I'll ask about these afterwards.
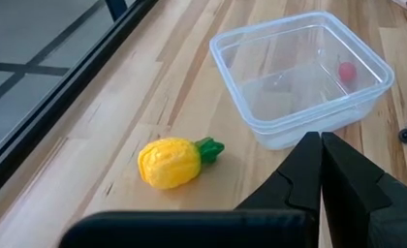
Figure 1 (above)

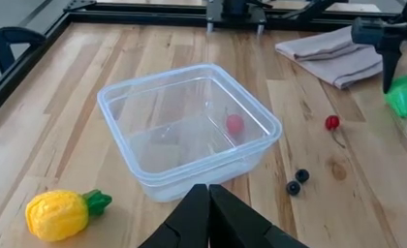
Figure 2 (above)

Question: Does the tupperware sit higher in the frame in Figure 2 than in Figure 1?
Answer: No

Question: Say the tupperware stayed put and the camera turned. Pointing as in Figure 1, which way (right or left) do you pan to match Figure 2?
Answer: Right

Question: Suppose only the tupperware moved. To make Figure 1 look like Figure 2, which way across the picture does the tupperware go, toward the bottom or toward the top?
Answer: Toward the bottom

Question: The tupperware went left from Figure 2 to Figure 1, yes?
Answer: No

